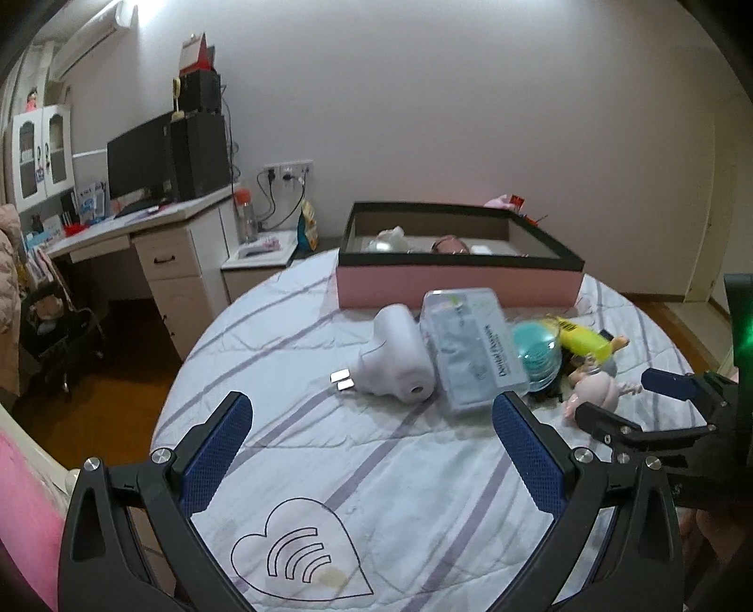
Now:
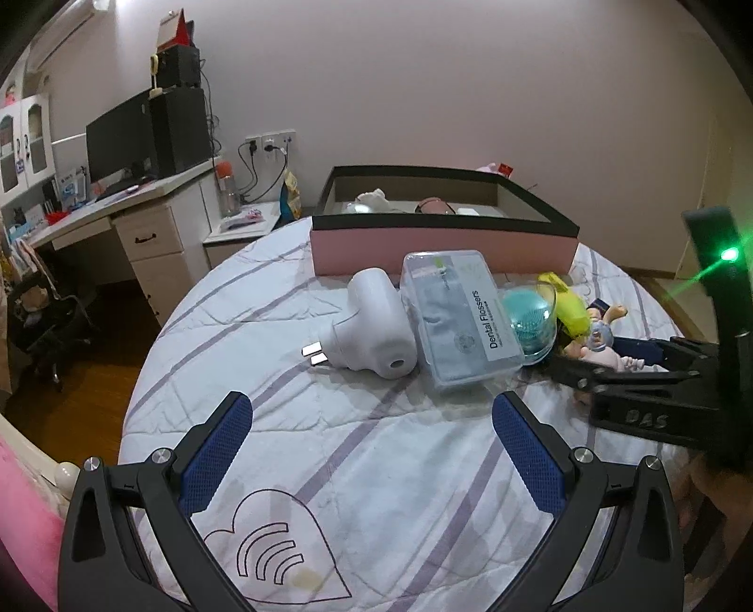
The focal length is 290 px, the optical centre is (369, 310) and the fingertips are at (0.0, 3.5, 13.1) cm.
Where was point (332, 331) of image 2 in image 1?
[360, 360]
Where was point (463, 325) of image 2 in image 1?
[476, 356]
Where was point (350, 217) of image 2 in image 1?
[374, 255]
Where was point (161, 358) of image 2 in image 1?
[192, 379]
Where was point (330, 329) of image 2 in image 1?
[357, 358]
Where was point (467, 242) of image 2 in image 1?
[481, 280]
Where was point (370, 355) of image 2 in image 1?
[393, 382]
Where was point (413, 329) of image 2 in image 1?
[432, 359]
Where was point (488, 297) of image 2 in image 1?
[499, 331]
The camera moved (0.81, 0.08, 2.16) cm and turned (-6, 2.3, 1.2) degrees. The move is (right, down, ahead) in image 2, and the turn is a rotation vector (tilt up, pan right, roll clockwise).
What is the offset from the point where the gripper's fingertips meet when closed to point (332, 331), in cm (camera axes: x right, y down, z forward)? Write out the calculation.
Match in image 1: (360, 360)
Lens distortion: small
With the camera's turn undone = (360, 360) rotated by (6, -2.3, -1.2) degrees = (349, 330)
Parallax in x = 349 - 332 = 17 px
Pixels from centre = 349 - 369 = -20 px
Depth = (focal length * move right - pixels from centre * move ahead) / parallax = (290 * 0.81 - (-20) * 2.16) / 17 = (234.9 - (-43.2)) / 17 = 278.1 / 17 = 16.4 cm
Right of the camera = (x - centre x) * depth / focal length = (332 - 369) * 16.4 / 290 = -2.1 cm
Down from the camera = (y - centre y) * depth / focal length = (331 - 310) * 16.4 / 290 = 1.2 cm
From the fingertips = (right, down, depth) - fingertips = (-2.1, 1.2, 16.4) - (0.0, 3.5, 13.1) = (-2.1, -2.3, 3.3) cm
If I closed now, would that point be between the fingertips? no
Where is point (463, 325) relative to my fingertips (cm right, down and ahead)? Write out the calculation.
Match in image 1: (476, 356)
Lens distortion: small
With the camera's turn undone = (476, 356) rotated by (6, -2.3, -1.2) degrees = (463, 323)
Parallax in y = 323 - 325 = -2 px, too small to triangulate
Estimated depth ≈ 15.8 cm
Right of the camera ≈ 5.3 cm
Down from the camera ≈ 0.9 cm
From the fingertips = (right, down, depth) - fingertips = (5.3, 0.9, 15.8) - (0.0, 3.5, 13.1) = (5.3, -2.6, 2.7) cm
If I closed now, would that point be between the fingertips? no
